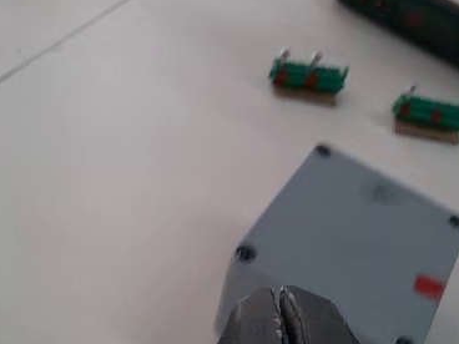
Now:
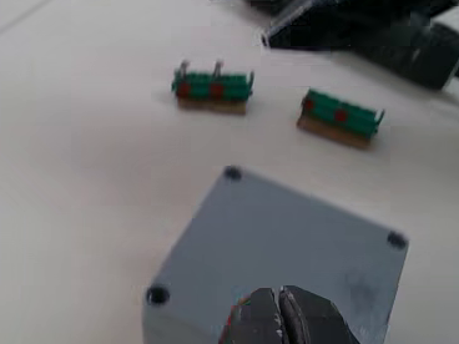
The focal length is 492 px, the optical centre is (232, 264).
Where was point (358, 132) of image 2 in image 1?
[444, 126]
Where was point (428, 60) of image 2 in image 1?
out of view
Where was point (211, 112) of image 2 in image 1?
[304, 101]
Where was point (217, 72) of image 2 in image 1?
[315, 64]
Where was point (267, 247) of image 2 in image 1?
[375, 218]
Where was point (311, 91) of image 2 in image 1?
[402, 89]
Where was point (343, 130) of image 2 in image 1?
[429, 128]
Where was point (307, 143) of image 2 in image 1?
[392, 135]
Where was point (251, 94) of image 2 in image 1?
[343, 87]
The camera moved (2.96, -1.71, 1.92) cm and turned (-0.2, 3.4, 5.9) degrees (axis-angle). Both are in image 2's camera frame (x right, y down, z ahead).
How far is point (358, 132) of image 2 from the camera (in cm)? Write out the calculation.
Same point in image 1: (444, 126)
Lens distortion: small
Without the rotation = (444, 126) rotated by (0.2, -3.4, -5.9) degrees = (396, 108)
Shift in x = 396 - 358 = 38 px
Pixels from centre = 396 - 232 = 164 px
Depth = (focal length * move right - pixels from centre * move ahead) / shift = (492 * 2.96 - 164 * 1.92) / 38 = (1456.32 - 314.88) / 38 = 1141.44 / 38 = 30.0 cm
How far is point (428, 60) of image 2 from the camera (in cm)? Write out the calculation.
Same point in image 1: out of view, so can't triangulate
Depth by eye ~ 31.5 cm
